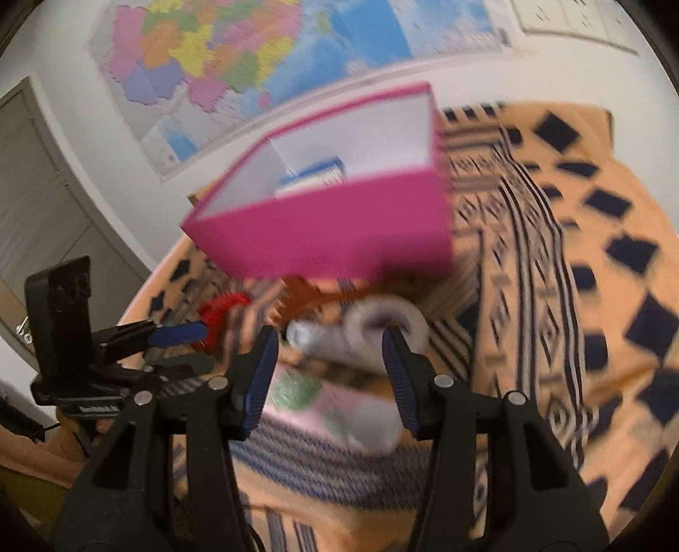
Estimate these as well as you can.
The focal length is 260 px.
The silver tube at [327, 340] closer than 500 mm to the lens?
yes
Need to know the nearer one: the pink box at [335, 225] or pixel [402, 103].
The pink box at [335, 225] sits closer.
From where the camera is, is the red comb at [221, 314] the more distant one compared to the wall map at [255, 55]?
no
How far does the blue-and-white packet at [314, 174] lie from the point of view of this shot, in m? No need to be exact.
The camera is 0.38 m from the blue-and-white packet at [314, 174].
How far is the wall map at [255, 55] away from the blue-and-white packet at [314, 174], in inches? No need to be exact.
Just about 10 in.
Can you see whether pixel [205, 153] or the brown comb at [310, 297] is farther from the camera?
I think pixel [205, 153].
